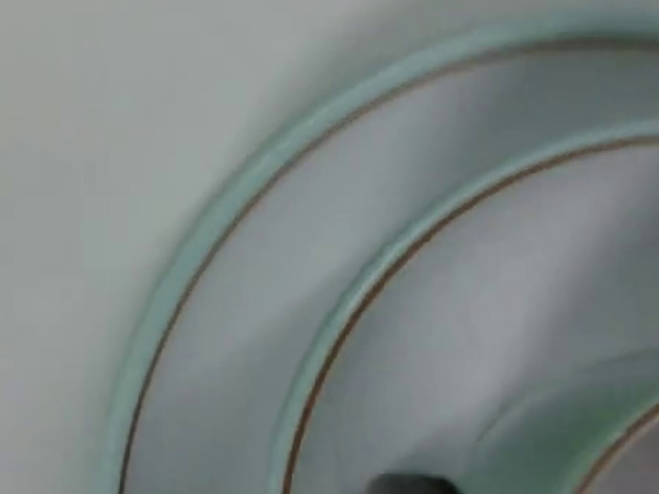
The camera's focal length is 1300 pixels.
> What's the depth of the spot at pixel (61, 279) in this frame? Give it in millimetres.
240
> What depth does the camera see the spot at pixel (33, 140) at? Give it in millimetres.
237
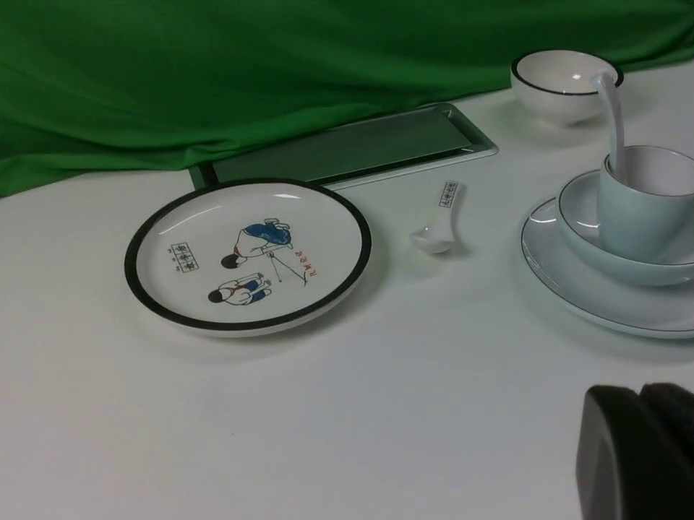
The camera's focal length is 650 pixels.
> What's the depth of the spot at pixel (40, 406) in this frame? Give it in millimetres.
436
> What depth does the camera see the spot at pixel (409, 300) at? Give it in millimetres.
498
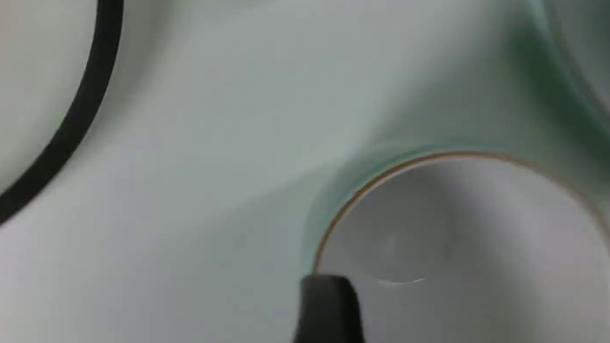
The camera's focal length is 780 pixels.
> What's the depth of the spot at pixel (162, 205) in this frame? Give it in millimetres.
248
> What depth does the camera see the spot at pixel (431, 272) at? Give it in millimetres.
260
